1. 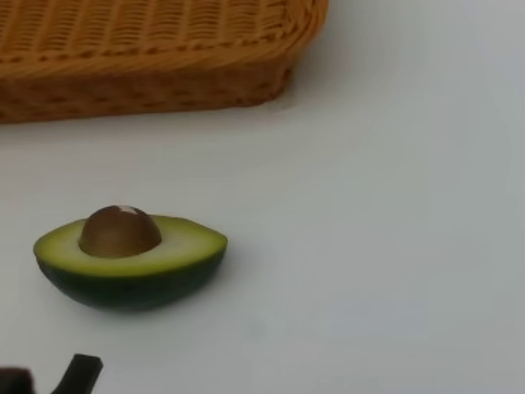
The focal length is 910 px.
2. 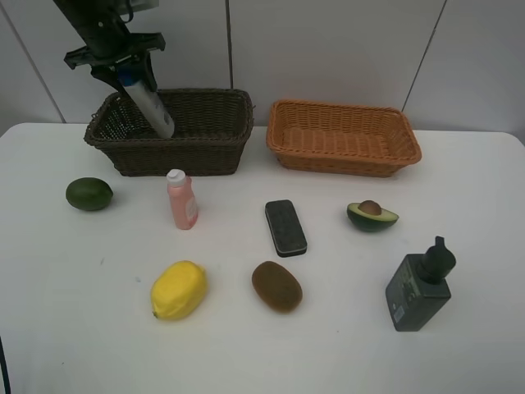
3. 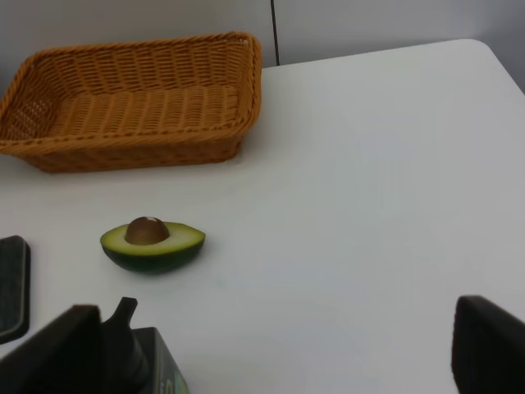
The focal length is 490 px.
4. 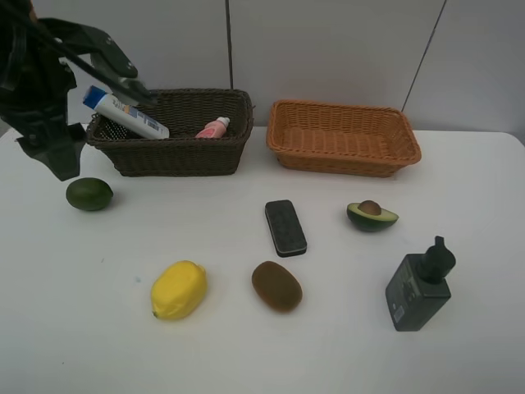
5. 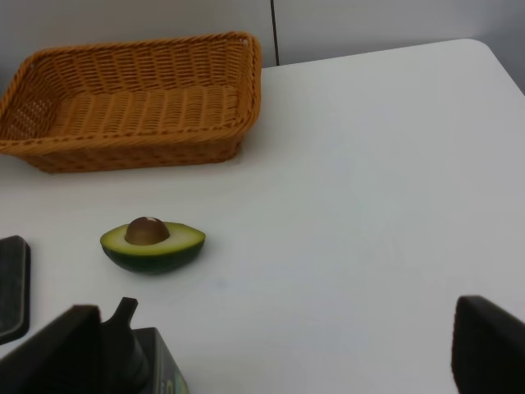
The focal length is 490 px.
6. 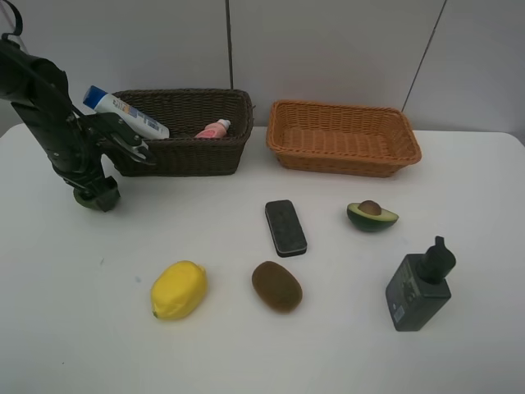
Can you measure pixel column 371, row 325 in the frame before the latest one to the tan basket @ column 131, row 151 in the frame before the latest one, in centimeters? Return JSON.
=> {"answer_cm": 30}
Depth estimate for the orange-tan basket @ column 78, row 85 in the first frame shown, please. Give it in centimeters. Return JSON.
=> {"answer_cm": 52}
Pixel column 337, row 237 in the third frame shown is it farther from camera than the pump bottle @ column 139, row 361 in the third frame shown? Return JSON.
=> {"answer": true}
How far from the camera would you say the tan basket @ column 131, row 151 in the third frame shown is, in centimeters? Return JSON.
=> {"answer_cm": 52}
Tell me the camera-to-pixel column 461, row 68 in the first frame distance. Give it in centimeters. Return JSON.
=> {"answer_cm": 55}
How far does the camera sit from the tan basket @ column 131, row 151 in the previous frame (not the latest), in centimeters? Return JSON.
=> {"answer_cm": 52}
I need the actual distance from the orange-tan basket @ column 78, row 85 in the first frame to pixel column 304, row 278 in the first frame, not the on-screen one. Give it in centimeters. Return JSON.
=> {"answer_cm": 17}
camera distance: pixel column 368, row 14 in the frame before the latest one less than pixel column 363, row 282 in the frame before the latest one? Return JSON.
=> {"answer": false}
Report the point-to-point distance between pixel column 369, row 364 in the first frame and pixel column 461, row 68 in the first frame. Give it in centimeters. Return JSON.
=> {"answer_cm": 21}
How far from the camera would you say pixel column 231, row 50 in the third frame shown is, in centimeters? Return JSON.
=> {"answer_cm": 61}
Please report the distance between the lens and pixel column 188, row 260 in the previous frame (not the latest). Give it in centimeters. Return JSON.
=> {"answer_cm": 47}
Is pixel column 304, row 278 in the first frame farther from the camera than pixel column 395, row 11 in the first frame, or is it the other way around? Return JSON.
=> {"answer": "pixel column 395, row 11 in the first frame"}
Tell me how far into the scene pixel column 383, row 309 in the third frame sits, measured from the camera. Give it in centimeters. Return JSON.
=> {"answer_cm": 41}
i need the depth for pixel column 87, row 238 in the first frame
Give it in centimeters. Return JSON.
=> {"answer_cm": 45}
